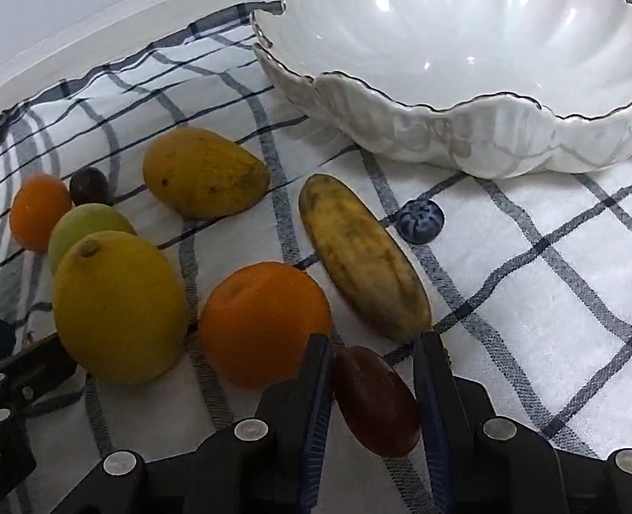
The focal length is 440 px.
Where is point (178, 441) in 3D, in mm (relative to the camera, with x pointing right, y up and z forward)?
(-54, -71, 154)

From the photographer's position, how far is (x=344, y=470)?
137mm

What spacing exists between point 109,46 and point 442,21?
0.373 metres

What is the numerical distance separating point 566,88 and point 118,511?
322 mm

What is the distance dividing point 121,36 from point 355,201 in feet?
1.386

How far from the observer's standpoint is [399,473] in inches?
5.24

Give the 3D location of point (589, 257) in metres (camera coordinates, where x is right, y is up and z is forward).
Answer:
(0.122, -0.002, 0.171)

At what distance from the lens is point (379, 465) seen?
13.6 cm

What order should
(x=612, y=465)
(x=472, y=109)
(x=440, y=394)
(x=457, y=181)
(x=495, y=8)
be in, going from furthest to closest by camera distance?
(x=495, y=8) → (x=457, y=181) → (x=472, y=109) → (x=440, y=394) → (x=612, y=465)

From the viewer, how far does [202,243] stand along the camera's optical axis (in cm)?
21.9

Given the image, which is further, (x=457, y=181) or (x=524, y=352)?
(x=457, y=181)

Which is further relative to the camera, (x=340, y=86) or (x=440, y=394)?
(x=340, y=86)

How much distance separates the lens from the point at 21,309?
0.213 metres

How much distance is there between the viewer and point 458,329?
0.163 m

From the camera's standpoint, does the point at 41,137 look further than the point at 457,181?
Yes

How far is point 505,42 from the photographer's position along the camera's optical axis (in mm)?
304

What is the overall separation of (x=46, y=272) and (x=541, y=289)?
0.864 feet

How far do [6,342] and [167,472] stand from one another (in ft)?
0.533

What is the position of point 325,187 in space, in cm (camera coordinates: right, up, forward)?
(0.4, 3.0, 19.3)

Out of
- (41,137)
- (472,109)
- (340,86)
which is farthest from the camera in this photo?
(41,137)

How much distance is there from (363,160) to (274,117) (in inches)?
3.25

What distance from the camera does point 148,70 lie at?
15.30 inches

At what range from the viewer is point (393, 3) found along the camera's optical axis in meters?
0.318
